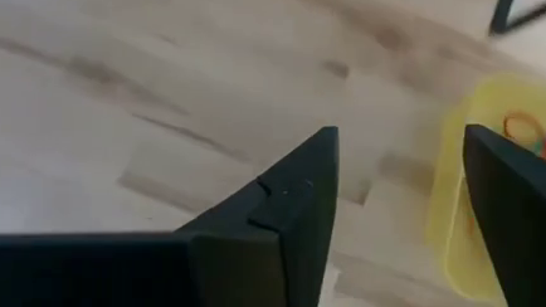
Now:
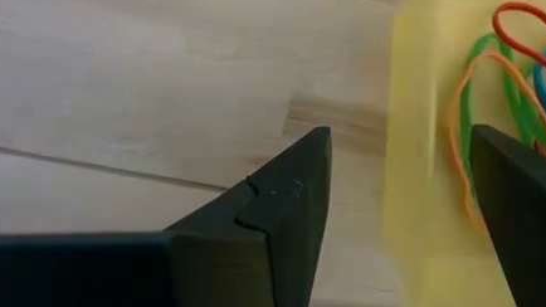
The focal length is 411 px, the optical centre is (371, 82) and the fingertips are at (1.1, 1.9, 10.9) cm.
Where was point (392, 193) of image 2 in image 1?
[430, 219]
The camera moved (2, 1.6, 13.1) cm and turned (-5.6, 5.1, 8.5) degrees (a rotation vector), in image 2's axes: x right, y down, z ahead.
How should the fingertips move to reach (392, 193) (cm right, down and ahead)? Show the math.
Same point in image 1: (430, 219)
Lens distortion: small
With the camera's turn undone = (430, 219) rotated by (5.6, -5.1, -8.5) degrees = (408, 167)
Shift in y = 167 - 193 = -26 px
Pixels from centre = 167 - 82 = 85 px
Depth = (focal length × move down - pixels from centre × move ahead) / shift = (411 × 1.6 - 85 × 13.1) / (-26) = (657.6 - 1113.5) / (-26) = -455.9 / (-26) = 17.5 cm
Right of the camera = (x - centre x) × depth / focal length = (392 - 371) × 17.5 / 411 = 0.9 cm
Down from the camera = (y - centre y) × depth / focal length = (193 - 82) × 17.5 / 411 = 4.7 cm
Offset = (right, down, depth) - fingertips = (0.9, 4.7, 17.5) - (1.1, 1.9, 10.9) = (-0.2, 2.8, 6.6) cm
Between the fingers? no
